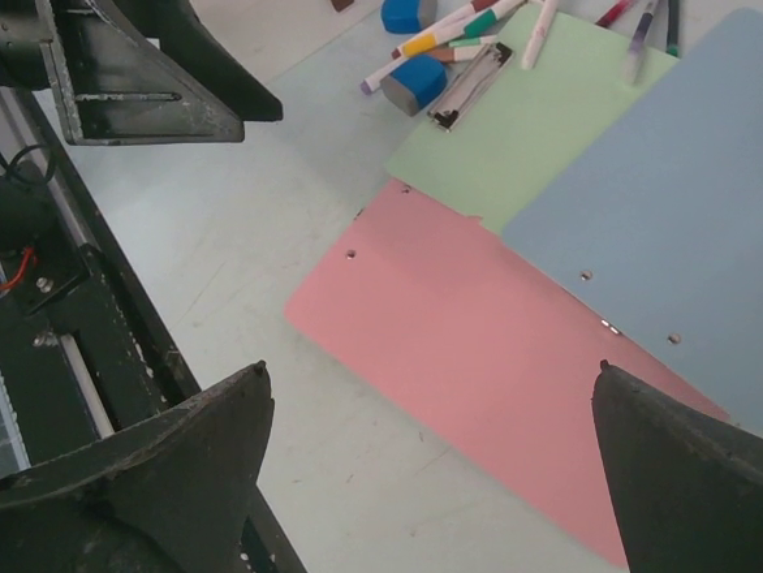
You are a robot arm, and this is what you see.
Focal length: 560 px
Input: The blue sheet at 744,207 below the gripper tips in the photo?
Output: No.
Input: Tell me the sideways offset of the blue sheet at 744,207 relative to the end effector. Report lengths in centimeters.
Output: Right: 22.2 centimeters.
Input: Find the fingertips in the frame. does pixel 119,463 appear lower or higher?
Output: Lower.
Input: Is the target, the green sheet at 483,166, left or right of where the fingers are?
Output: Right.
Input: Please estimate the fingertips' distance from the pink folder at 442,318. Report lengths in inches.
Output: 10.6 inches.
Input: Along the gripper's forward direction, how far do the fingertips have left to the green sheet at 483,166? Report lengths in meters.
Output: 0.310 meters.
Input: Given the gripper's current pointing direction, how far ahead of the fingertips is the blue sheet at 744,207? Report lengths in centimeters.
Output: 22.7 centimeters.
